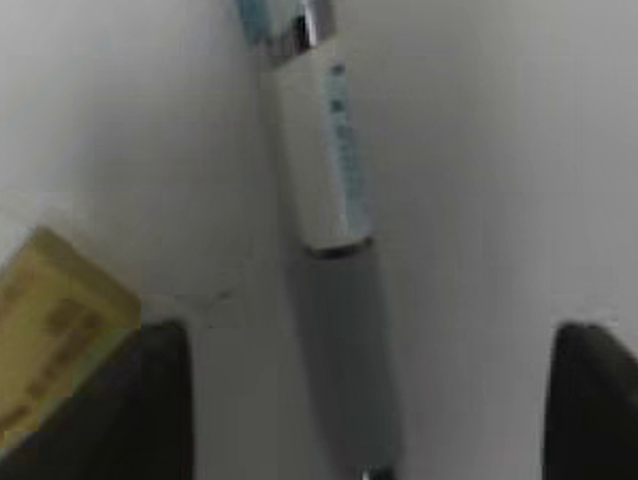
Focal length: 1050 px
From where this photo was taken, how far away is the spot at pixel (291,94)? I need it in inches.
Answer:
6.6 inches
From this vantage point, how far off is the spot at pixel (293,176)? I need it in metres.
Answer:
0.171 metres
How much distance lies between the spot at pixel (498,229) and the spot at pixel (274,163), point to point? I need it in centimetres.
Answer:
4.1 centimetres
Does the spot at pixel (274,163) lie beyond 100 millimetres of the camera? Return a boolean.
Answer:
true
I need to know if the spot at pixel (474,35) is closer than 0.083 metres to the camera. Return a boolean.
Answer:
false
